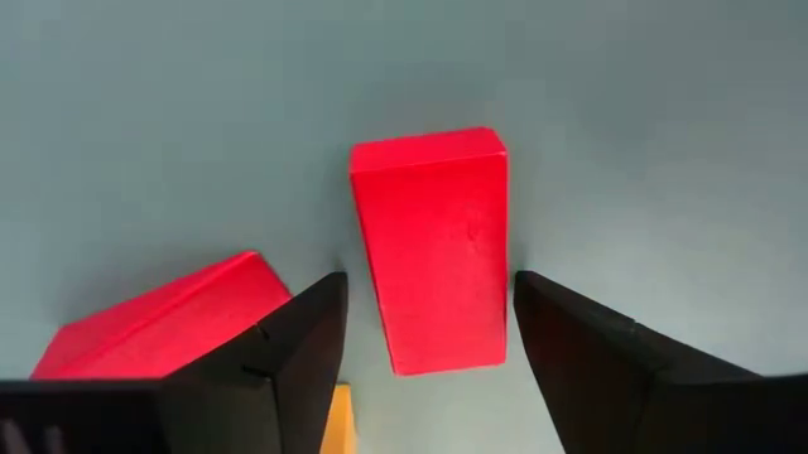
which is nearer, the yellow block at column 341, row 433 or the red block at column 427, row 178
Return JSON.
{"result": "red block"}
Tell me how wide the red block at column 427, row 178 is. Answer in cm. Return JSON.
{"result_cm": 3.1}
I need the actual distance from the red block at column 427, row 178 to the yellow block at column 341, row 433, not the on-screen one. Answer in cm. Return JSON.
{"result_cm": 8.0}
